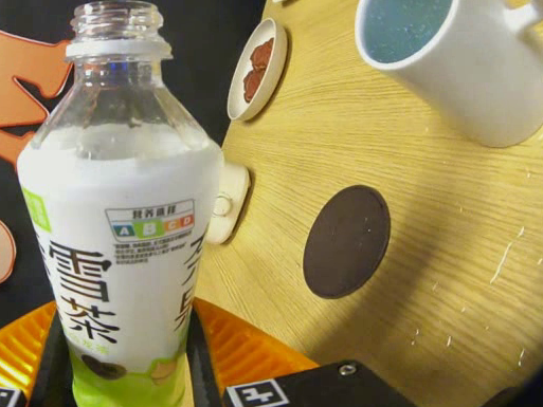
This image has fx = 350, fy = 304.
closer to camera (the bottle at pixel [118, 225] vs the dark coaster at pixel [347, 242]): The bottle
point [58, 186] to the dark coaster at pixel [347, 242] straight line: 221 mm
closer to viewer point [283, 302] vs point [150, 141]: Point [150, 141]
